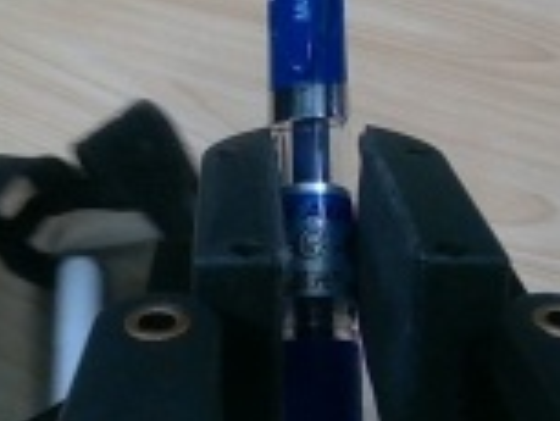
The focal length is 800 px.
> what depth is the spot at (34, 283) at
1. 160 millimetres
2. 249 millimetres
2.
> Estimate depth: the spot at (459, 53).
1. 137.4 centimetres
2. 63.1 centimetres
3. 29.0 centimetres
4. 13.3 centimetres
3.
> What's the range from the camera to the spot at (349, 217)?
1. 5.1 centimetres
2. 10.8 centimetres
2.
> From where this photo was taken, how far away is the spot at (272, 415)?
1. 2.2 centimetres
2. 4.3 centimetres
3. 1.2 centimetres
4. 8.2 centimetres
4.
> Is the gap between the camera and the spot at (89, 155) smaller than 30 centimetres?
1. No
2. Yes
2.
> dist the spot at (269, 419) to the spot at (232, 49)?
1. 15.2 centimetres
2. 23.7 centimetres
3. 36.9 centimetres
2.
